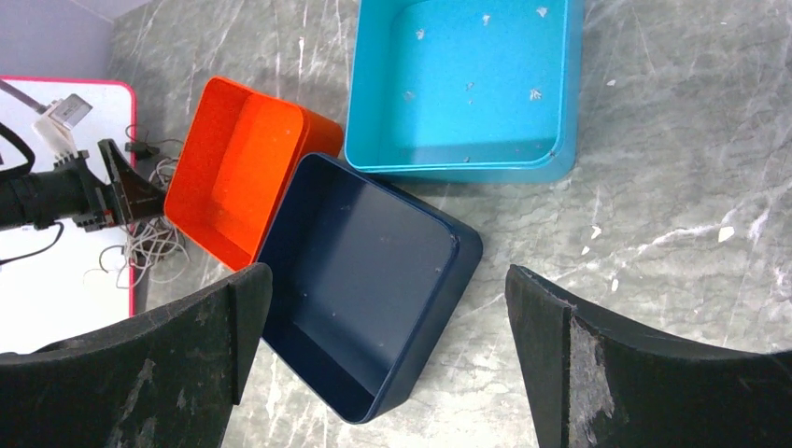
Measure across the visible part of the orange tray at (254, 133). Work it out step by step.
Physical span ≈ 20.3 cm
Edges: (220, 260), (279, 99)
Span in pixels = √((279 − 220)² + (260 − 99)²) = 171 px
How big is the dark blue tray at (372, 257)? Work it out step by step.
Physical span ≈ 19.2 cm
Edges: (304, 381), (400, 190)
Span in pixels = √((400 − 304)² + (381 − 190)²) = 214 px
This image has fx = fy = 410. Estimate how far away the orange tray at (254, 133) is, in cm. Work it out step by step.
Depth = focal length × physical span / span in pixels = 410 × 20.3 / 171 = 48.7 cm
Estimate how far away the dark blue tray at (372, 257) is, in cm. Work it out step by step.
Depth = focal length × physical span / span in pixels = 410 × 19.2 / 214 = 36.8 cm
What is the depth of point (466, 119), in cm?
36.4
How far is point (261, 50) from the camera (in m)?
0.525
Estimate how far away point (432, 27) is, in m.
0.392
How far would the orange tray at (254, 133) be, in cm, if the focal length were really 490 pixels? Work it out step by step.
Depth = focal length × physical span / span in pixels = 490 × 20.3 / 171 = 58.2 cm
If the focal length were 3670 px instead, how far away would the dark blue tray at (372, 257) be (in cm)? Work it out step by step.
Depth = focal length × physical span / span in pixels = 3670 × 19.2 / 214 = 329.3 cm
